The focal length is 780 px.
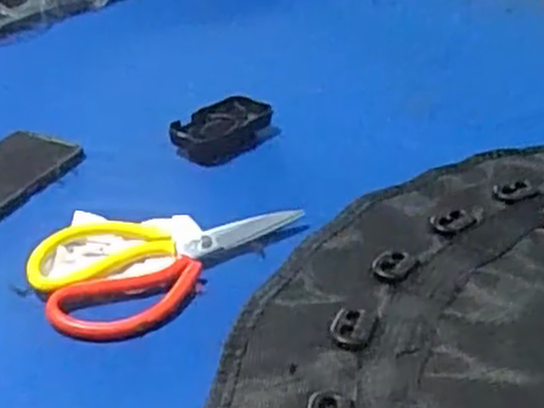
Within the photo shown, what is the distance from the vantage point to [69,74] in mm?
990

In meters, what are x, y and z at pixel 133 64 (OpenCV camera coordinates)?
(-0.184, -0.185, 1.025)

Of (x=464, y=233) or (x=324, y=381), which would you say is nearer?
(x=324, y=381)

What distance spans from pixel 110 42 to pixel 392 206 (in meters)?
0.545

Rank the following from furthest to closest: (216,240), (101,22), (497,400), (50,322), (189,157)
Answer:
(101,22) → (189,157) → (216,240) → (50,322) → (497,400)

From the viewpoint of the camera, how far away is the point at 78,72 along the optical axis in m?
1.000

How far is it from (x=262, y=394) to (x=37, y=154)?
344 mm

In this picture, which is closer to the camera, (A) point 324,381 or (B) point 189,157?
(A) point 324,381

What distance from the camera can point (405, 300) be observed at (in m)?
0.549

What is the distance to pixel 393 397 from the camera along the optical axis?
465 mm

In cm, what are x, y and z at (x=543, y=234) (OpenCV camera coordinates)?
(21.9, 2.4, 63.1)

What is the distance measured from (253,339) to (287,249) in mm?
113

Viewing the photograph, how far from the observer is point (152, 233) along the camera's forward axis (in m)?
0.592

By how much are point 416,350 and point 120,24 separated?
0.723 m

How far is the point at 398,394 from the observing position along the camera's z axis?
1.530 ft

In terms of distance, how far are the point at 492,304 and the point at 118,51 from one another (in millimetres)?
661

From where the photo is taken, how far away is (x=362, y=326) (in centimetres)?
52.1

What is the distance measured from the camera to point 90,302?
0.530 metres

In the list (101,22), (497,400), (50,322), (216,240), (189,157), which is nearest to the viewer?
(497,400)

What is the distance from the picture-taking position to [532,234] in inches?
24.92

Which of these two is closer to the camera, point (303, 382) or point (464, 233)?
point (303, 382)

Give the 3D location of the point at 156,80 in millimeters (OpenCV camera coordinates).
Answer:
(-151, -162, 1015)

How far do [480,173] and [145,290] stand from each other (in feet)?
1.103
